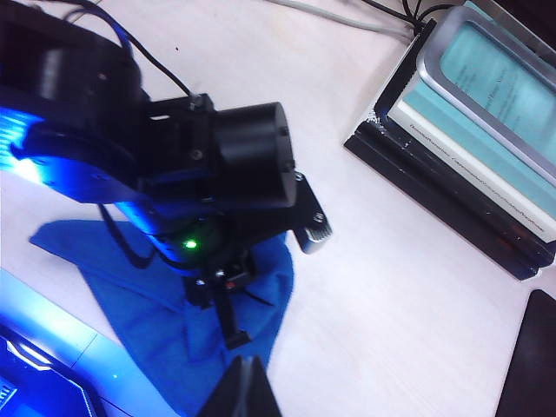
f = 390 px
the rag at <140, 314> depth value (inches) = 14.1
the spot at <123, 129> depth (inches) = 6.6
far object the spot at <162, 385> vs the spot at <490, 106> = spot at <490, 106>
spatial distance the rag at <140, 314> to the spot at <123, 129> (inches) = 9.4
